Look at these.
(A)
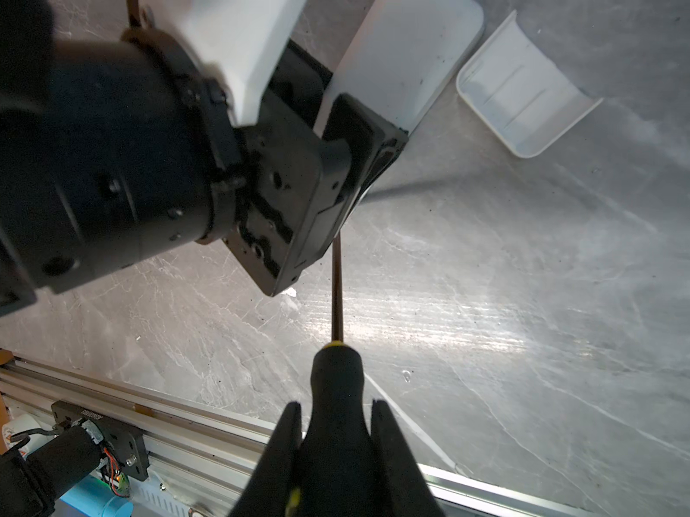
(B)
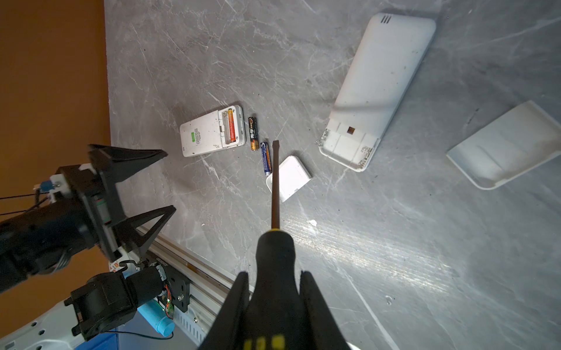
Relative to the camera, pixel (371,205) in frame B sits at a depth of 20.3 centimetres.
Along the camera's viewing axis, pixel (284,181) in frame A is 8.3 centimetres out.
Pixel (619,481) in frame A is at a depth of 17.4 centimetres.
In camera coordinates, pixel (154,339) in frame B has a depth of 51.1 centimetres.
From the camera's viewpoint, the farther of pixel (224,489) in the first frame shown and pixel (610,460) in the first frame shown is pixel (224,489) in the first frame shown.
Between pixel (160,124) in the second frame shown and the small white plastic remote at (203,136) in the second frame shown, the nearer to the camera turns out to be the small white plastic remote at (203,136) in the second frame shown.
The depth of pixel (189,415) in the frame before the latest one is 32.6 centimetres.
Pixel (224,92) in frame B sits 30.8 centimetres from the camera.
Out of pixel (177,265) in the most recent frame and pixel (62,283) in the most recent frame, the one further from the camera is pixel (62,283) in the most recent frame.
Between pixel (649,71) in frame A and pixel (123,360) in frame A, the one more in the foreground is pixel (649,71) in frame A.
